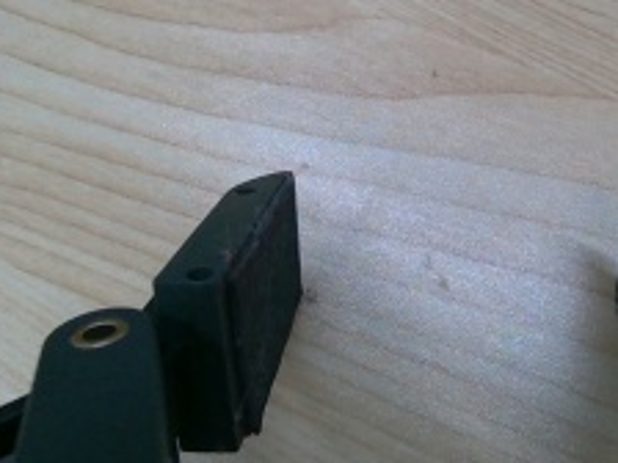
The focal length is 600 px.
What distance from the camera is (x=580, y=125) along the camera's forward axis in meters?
0.12

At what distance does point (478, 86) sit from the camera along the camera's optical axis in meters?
0.12

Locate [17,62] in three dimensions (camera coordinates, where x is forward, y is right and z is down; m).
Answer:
(0.146, -0.065, -0.039)

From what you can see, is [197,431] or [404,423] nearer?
[197,431]

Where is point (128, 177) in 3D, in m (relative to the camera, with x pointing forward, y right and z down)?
(0.128, -0.035, -0.011)

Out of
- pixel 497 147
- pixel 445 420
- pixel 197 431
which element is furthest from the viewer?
pixel 497 147

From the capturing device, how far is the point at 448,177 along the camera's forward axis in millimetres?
117

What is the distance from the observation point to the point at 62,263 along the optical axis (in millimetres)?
122

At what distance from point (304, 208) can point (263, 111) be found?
2.6cm

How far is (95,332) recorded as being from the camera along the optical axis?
7.0 centimetres

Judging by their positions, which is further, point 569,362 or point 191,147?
point 191,147

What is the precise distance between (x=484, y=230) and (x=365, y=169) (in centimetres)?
2.7

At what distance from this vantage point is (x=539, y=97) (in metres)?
0.12

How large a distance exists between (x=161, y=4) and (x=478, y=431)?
119 mm

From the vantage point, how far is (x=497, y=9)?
134mm

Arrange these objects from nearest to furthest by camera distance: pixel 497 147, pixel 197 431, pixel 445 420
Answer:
pixel 197 431, pixel 445 420, pixel 497 147

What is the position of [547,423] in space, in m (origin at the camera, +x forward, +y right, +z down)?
(0.095, 0.039, 0.032)

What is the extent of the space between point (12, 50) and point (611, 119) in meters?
0.14

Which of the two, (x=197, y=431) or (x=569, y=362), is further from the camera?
(x=569, y=362)

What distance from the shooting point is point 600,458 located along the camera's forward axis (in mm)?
91

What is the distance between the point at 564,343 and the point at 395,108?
0.193 ft

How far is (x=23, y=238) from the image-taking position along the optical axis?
12.5 centimetres
